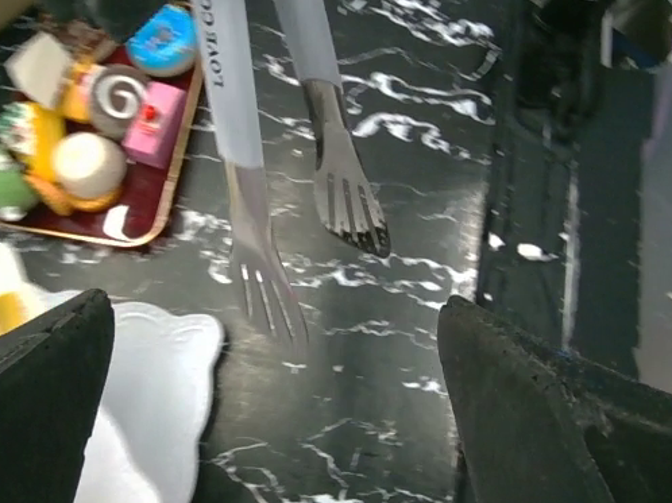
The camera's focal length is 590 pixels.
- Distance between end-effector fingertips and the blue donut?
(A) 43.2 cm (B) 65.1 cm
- (A)
